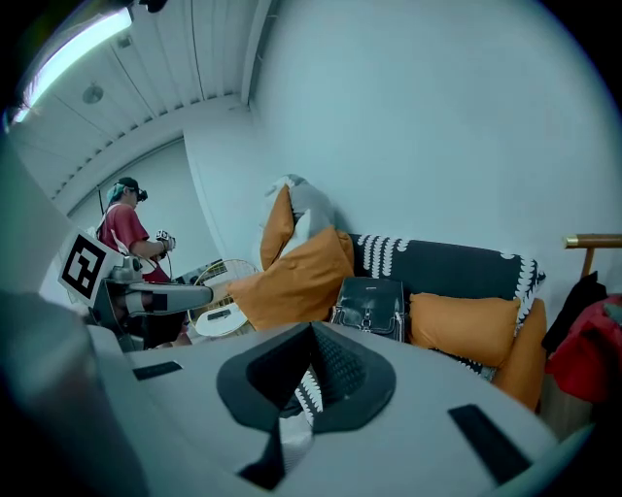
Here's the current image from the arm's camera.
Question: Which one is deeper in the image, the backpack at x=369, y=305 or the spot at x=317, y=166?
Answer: the spot at x=317, y=166

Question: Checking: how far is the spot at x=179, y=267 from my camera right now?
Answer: 1.64 m

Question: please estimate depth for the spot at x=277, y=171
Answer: 1.62 m

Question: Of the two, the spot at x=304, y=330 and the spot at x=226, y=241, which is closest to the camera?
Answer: the spot at x=304, y=330

